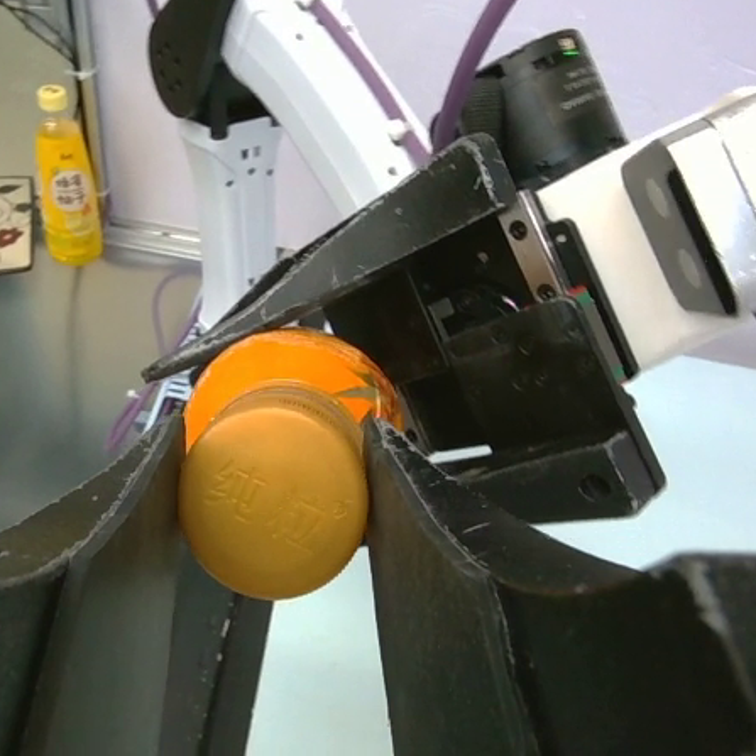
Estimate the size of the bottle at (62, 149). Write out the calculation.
True size ≈ 21.6 cm
Edge pixels: (55, 86), (77, 264)
Apparent size = √((77 - 55)² + (264 - 86)²) = 179 px
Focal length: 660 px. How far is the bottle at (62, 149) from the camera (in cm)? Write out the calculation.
Depth = focal length × true size / apparent size = 660 × 21.6 / 179 = 79.6 cm
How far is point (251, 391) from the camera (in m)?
0.164
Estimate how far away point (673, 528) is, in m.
0.661
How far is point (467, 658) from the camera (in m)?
0.061
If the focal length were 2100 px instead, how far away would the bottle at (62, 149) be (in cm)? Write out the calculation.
Depth = focal length × true size / apparent size = 2100 × 21.6 / 179 = 253.4 cm
